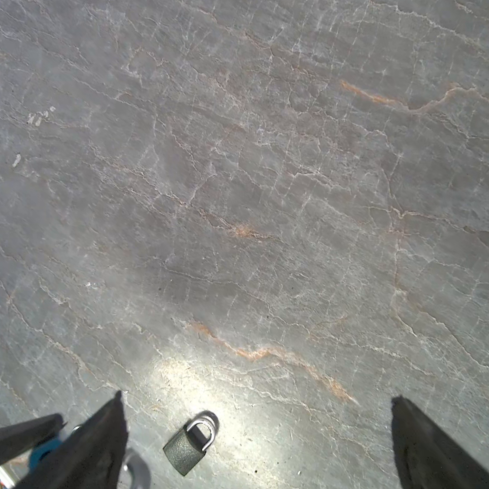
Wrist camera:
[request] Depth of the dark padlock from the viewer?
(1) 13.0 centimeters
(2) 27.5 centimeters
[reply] (2)
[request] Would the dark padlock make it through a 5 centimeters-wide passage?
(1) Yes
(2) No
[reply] (1)
